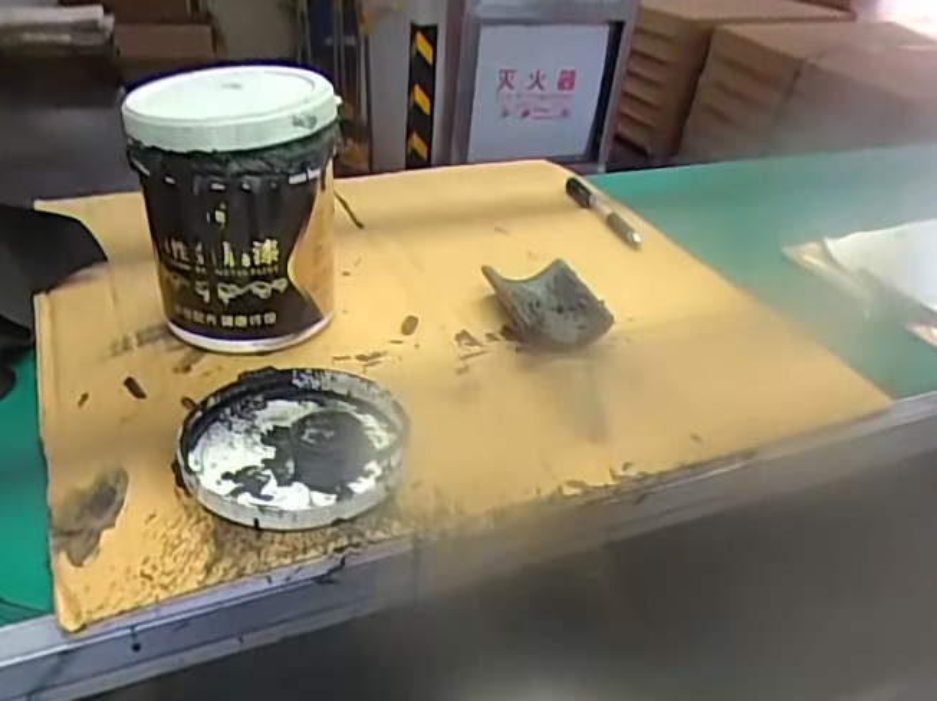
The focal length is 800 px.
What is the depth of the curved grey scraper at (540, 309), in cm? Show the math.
Edges: (481, 266), (613, 323)
Real size ≈ 10.3 cm
Size in the image = sqrt((613 - 481)^2 + (323 - 266)^2) = 144 px
Depth = focal length * real size / size in the image = 800 * 10.3 / 144 = 57.2 cm
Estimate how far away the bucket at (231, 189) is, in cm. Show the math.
Edges: (231, 63), (231, 352)
Real size ≈ 19.0 cm
Size in the image = 352 - 63 = 289 px
Depth = focal length * real size / size in the image = 800 * 19.0 / 289 = 52.6 cm
